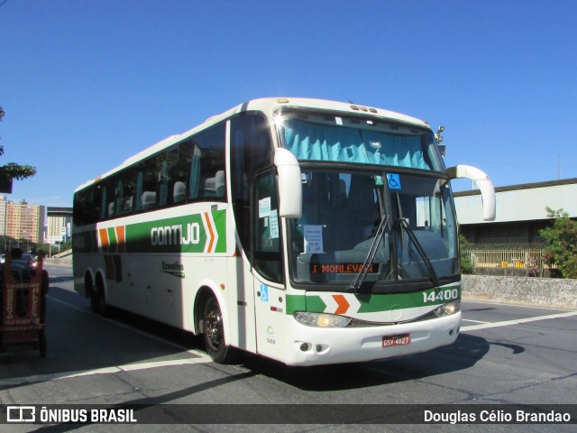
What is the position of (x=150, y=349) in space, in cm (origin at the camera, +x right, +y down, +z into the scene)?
(-235, 226, 918)

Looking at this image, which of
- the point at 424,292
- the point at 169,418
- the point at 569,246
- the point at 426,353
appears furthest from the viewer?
the point at 569,246

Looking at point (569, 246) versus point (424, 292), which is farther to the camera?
point (569, 246)

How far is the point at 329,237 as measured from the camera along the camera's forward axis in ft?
20.0

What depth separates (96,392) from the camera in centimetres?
638

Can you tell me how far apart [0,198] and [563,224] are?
65568mm

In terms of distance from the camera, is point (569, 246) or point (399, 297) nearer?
point (399, 297)

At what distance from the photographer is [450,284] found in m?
6.80

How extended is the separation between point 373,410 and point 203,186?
421cm

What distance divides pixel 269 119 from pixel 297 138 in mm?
413

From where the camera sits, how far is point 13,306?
26.4 feet

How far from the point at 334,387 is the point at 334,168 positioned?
262cm

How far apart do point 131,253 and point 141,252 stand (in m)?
0.63

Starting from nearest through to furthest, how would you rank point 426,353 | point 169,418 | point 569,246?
1. point 169,418
2. point 426,353
3. point 569,246

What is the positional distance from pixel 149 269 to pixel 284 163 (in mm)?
5832

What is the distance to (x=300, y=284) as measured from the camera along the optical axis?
19.3 ft

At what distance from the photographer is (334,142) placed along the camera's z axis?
6629 mm

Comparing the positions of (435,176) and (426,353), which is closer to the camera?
(435,176)

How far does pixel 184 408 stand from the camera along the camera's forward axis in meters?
5.71

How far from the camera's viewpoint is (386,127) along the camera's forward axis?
7109mm

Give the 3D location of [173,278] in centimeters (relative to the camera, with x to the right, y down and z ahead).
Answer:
(-198, 106, 930)

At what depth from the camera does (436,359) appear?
8.07 metres

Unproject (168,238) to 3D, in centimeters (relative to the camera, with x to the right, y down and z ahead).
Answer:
(-211, 39, 948)
